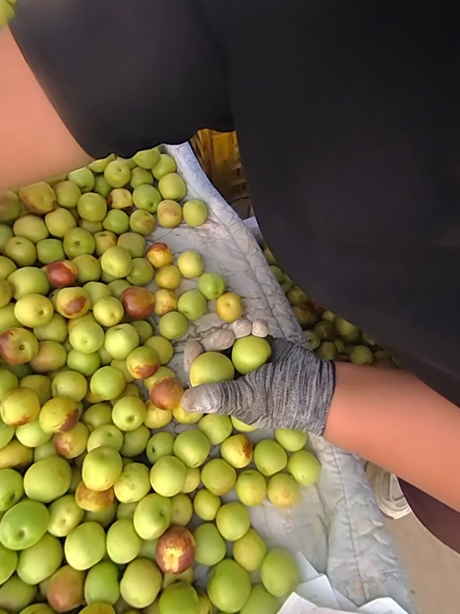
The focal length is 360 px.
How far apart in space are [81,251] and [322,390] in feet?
1.100

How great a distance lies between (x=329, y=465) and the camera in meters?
0.386

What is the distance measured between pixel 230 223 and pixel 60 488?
0.375 metres

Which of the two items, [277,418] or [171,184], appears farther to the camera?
[171,184]

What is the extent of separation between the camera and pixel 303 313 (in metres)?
0.632

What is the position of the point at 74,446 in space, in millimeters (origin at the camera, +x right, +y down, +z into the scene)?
(-158, 142, 361)

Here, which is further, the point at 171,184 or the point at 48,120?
the point at 171,184

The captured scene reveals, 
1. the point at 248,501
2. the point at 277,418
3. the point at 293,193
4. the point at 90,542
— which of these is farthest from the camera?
the point at 248,501

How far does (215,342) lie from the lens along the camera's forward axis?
12.79 inches

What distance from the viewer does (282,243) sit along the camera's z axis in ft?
1.006

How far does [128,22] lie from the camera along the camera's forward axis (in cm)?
26.5

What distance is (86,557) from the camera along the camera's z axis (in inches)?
12.79

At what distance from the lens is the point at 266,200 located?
0.290 m

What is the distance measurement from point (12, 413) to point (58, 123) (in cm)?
26.3

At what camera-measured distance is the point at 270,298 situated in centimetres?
48.2

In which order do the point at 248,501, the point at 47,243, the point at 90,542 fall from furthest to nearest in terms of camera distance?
the point at 47,243 → the point at 248,501 → the point at 90,542

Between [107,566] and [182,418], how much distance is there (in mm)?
149

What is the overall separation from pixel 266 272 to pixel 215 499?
11.24 inches

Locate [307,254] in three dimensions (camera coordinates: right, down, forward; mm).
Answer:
(64, -44, 293)

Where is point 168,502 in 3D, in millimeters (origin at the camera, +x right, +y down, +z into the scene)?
(-61, 193, 351)

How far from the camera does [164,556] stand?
0.331 meters

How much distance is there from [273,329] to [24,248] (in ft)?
1.053

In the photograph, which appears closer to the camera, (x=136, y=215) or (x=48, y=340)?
(x=48, y=340)
